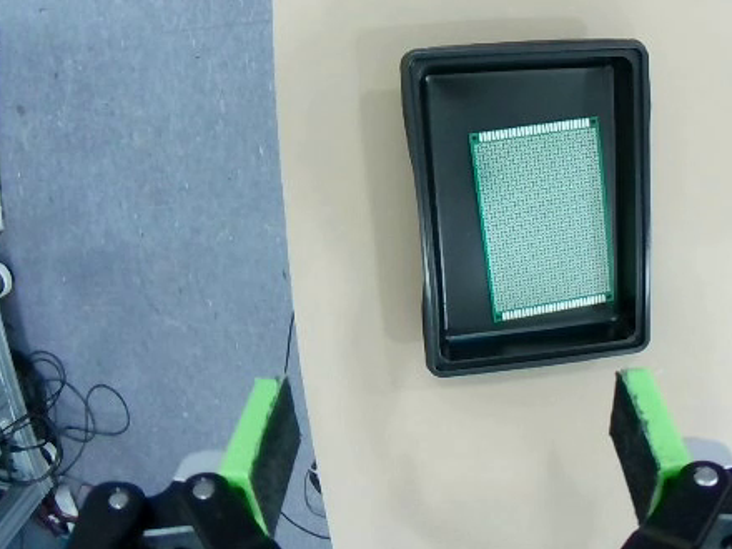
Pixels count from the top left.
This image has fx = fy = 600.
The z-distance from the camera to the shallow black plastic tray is 342 mm.
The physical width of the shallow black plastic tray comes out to 132 mm.
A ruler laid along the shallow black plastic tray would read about 187 mm.
